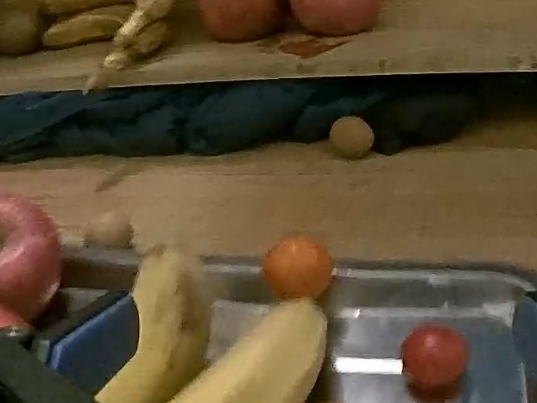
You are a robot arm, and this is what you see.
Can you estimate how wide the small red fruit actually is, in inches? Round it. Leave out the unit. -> 1
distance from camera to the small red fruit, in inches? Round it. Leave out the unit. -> 8
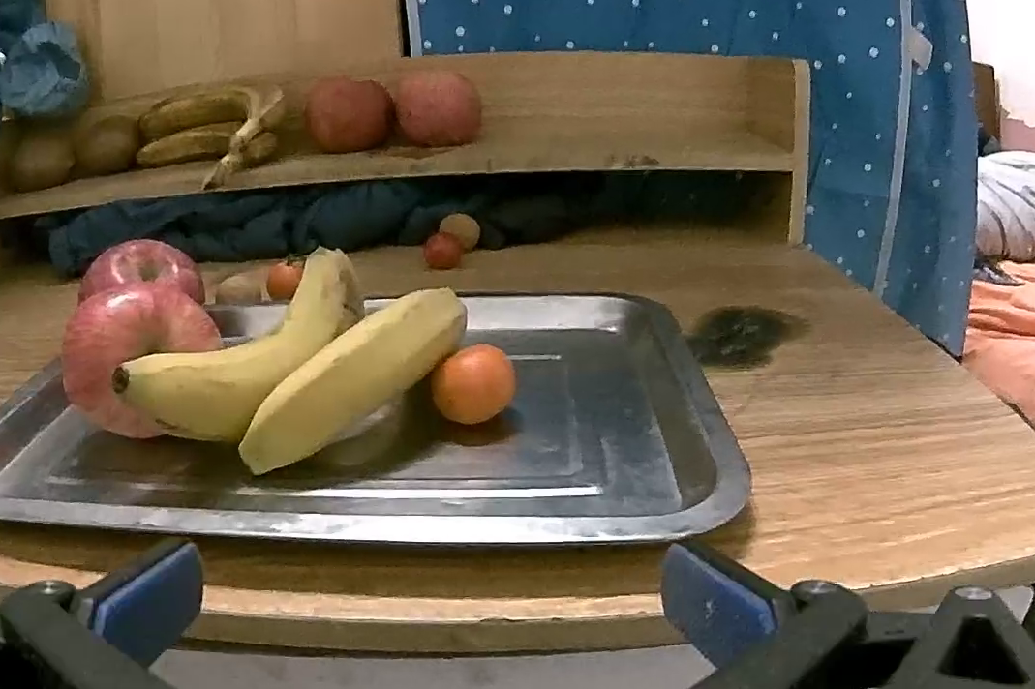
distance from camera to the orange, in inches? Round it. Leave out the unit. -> 10
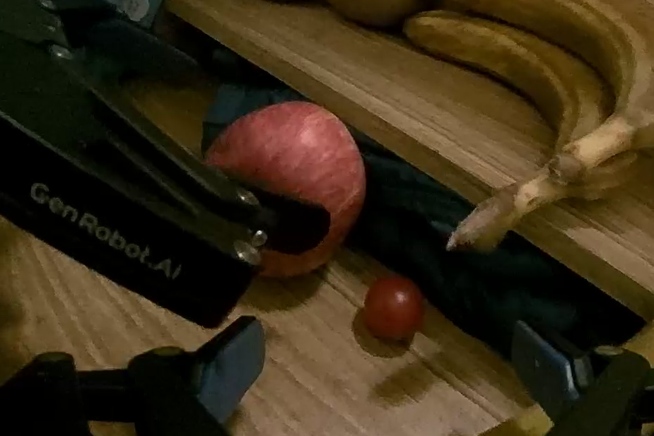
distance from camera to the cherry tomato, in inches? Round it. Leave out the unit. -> 8
